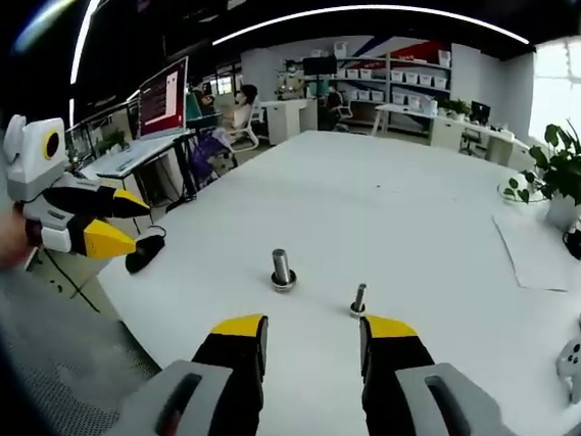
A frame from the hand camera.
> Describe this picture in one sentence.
A gripper with yellow-tipped fingers is held over a white table where two metal bolts stand upright, with desks, shelves and a seated person in the background.
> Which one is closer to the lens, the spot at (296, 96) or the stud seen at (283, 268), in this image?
The stud seen at (283, 268)
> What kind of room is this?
An office or workshop
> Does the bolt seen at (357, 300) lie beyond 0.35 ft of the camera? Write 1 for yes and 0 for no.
1
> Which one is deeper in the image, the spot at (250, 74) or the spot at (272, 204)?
The spot at (250, 74)
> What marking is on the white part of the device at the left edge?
A yellow circle with a dark centre
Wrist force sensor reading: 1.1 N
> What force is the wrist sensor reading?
1.1 N
